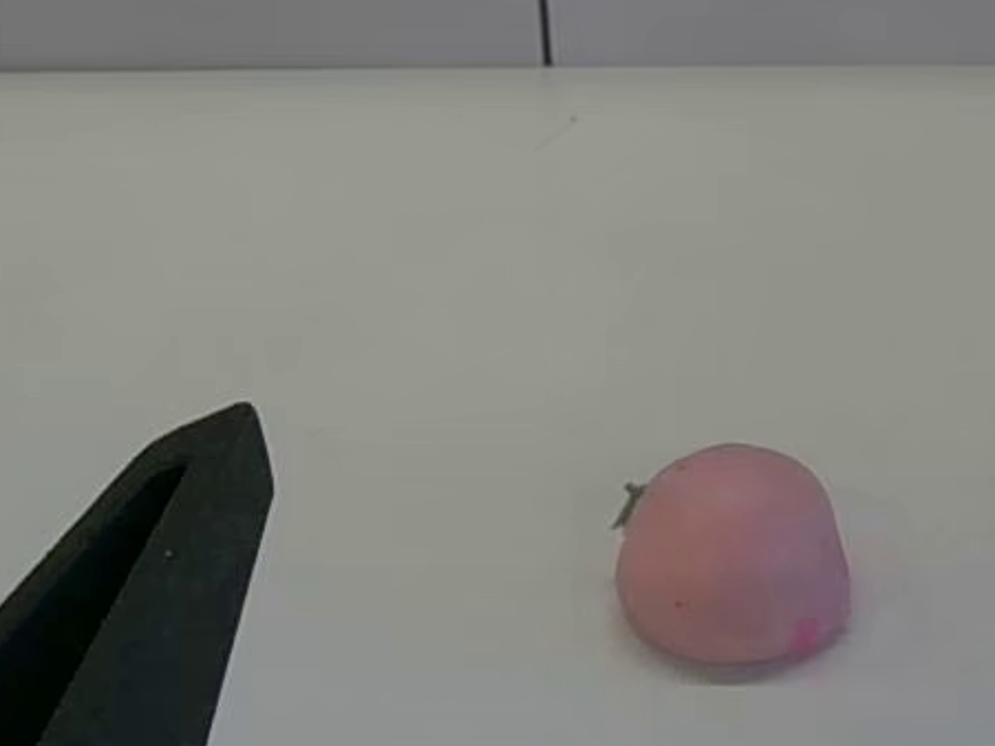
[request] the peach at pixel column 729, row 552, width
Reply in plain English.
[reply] Roughly 0.058 m.
